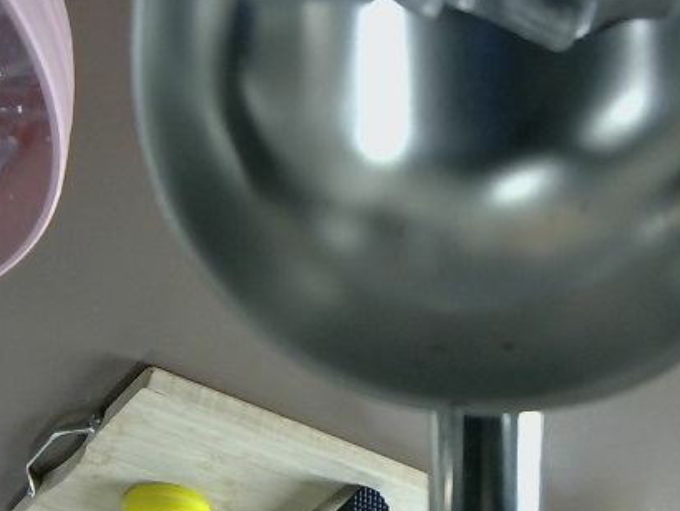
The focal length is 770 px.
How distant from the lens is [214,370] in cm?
47.7

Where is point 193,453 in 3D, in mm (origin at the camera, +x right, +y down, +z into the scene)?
(-94, 128, 514)

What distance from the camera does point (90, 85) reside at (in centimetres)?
33.6

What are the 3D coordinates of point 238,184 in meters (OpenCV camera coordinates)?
(-0.025, -0.018, 0.195)

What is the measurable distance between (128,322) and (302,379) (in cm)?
10.9

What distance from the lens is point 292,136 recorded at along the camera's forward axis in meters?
0.191

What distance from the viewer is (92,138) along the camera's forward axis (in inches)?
14.04

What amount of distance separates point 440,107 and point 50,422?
430 millimetres

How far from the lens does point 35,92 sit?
0.263 meters

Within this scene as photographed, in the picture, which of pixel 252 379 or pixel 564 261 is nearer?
pixel 564 261

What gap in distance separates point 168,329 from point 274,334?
0.294m

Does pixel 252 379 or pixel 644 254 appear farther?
pixel 252 379

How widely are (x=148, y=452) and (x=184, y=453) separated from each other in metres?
0.023

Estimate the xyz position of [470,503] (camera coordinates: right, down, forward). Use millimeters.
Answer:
(19, 35, 110)

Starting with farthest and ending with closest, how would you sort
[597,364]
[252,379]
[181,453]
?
[181,453], [252,379], [597,364]

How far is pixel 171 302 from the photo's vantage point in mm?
435

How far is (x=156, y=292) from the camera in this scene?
42.9 centimetres

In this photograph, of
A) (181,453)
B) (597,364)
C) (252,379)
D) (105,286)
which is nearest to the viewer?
(597,364)

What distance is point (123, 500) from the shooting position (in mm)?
556

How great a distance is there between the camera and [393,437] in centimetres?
52.4

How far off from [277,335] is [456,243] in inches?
1.72

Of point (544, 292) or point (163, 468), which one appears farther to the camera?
point (163, 468)

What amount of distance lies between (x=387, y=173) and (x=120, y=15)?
0.602 ft
